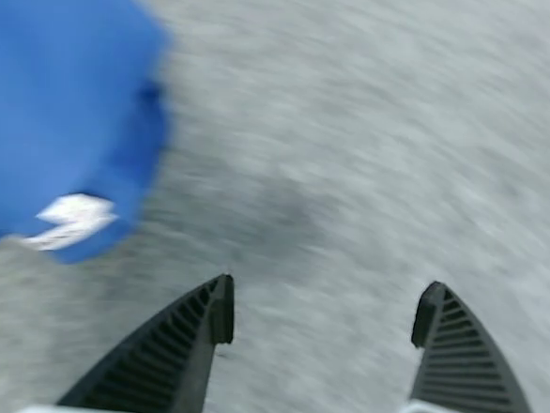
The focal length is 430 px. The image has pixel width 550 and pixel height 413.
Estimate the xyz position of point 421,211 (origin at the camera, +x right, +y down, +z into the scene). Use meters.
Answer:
(0.077, 0.003, 0.225)

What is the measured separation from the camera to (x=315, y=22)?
0.949ft

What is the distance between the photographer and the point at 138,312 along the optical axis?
8.80 inches

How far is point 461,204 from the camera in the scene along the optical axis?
0.731ft

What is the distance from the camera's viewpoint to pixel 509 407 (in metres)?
0.07

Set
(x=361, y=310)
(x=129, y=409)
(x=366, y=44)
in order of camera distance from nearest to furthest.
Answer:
(x=129, y=409), (x=361, y=310), (x=366, y=44)

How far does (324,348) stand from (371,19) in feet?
0.69

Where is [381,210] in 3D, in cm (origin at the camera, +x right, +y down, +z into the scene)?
(5.7, 0.2, 22.9)

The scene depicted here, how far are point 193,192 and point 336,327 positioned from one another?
108 mm

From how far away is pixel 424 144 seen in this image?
0.782 feet

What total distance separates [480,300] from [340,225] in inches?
2.96

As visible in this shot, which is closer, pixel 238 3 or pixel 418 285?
pixel 418 285

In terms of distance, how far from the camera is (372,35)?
0.28m

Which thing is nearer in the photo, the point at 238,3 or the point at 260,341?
the point at 260,341

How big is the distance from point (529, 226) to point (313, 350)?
0.12m

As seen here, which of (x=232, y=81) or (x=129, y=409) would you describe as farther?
(x=232, y=81)

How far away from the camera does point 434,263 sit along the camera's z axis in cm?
21.4

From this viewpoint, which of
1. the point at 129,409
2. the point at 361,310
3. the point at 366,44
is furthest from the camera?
the point at 366,44

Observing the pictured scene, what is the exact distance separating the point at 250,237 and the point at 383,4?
0.18 m

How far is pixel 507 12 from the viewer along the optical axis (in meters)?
0.26

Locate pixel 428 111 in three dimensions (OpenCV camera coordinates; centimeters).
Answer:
(8.8, -5.5, 24.5)

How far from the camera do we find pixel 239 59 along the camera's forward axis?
28.6 cm

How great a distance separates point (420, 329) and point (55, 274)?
0.21 m
